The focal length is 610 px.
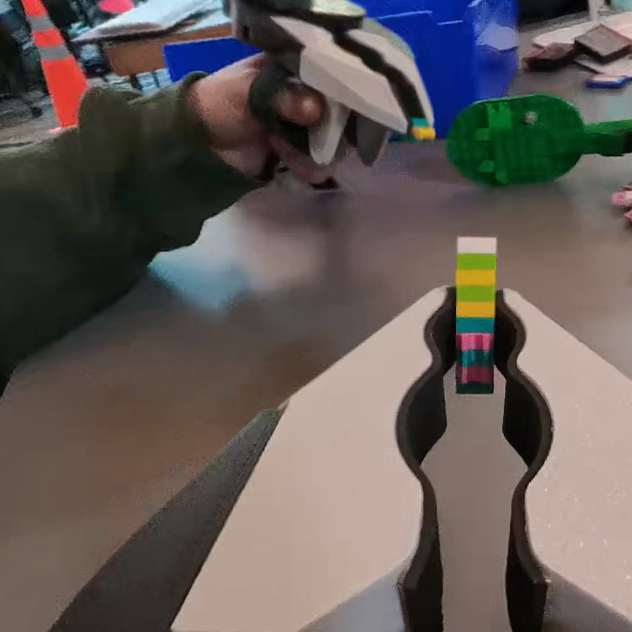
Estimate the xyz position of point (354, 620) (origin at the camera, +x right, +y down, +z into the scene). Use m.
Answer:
(0.005, 0.033, 0.067)

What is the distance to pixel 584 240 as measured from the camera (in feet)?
1.131

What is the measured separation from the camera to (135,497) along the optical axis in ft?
0.963

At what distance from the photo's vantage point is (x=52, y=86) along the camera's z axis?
3.388m

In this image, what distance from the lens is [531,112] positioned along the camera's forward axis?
1.273ft

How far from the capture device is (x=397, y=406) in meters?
0.096

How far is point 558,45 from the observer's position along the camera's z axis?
2.065 ft

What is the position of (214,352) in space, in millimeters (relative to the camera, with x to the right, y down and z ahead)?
(-51, 21, 370)

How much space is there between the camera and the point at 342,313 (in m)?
0.360

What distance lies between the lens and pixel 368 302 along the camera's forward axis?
36.3 centimetres

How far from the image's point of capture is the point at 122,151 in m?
0.433
